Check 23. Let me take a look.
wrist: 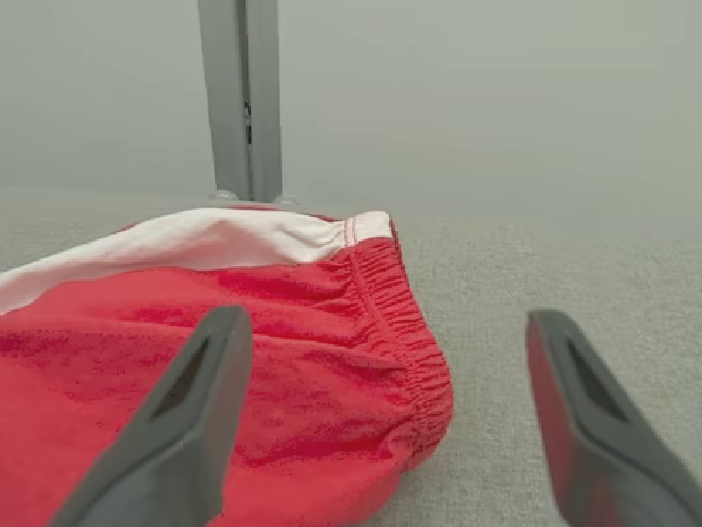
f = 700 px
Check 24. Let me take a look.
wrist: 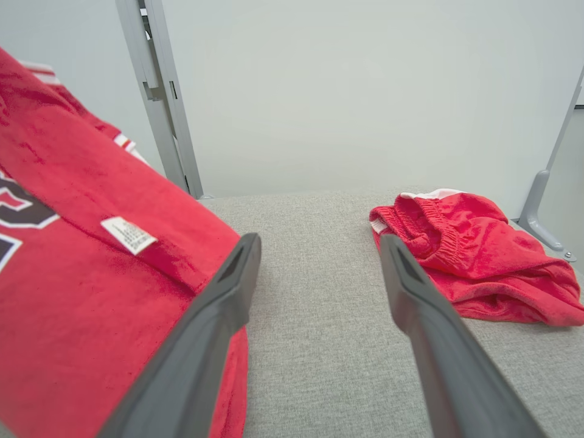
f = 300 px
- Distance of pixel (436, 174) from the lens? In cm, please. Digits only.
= 79.2
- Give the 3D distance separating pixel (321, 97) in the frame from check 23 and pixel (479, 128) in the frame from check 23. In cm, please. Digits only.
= 16.9
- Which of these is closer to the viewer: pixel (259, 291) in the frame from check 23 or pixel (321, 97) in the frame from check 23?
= pixel (259, 291) in the frame from check 23
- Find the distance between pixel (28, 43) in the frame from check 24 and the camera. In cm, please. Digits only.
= 57.6
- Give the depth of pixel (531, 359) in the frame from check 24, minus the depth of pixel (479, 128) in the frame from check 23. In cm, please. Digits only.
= -53.0
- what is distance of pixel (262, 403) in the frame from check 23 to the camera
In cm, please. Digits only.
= 21.0
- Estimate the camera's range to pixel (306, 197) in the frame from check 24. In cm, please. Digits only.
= 43.8
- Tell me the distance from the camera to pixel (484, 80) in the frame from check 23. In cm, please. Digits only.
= 71.1
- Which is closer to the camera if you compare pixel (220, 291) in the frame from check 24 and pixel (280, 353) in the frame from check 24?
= pixel (220, 291) in the frame from check 24
